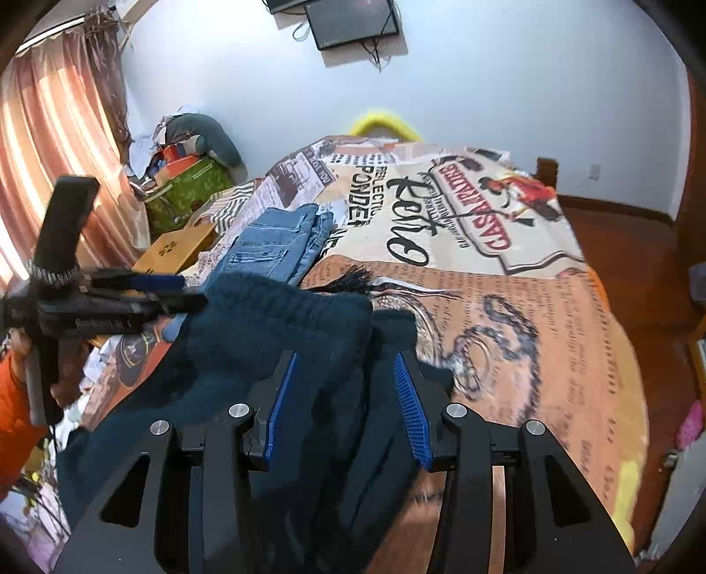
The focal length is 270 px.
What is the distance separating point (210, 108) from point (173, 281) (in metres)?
1.688

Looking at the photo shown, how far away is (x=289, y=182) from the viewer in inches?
24.35

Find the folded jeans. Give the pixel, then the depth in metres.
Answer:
(278, 247), 0.442 metres

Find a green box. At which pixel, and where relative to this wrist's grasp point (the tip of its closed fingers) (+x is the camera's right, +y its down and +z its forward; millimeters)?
(185, 190), offset (-898, -615, 1146)

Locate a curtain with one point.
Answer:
(53, 155)

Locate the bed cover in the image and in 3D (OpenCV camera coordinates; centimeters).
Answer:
(508, 309), at (15.9, 1.6, 23.1)

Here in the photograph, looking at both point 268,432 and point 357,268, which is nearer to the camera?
point 268,432

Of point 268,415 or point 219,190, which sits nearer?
point 268,415

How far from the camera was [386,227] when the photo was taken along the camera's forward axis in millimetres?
385

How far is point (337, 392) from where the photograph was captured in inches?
5.67

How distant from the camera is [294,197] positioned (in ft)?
1.950

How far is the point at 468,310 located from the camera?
246mm

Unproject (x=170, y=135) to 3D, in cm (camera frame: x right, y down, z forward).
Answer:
(-106.8, -96.6, 121.0)

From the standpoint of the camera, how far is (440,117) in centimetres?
108.3

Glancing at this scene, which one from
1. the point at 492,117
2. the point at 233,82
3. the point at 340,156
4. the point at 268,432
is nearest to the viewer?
the point at 268,432

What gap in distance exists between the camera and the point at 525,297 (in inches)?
9.27

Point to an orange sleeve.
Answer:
(13, 420)

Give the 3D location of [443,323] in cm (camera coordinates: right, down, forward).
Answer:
(9.3, 2.9, 24.4)

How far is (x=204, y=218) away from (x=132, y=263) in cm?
92.4

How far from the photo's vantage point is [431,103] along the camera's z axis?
1.044 metres

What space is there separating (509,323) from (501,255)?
0.362 feet

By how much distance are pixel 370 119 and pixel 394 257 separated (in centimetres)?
119.5
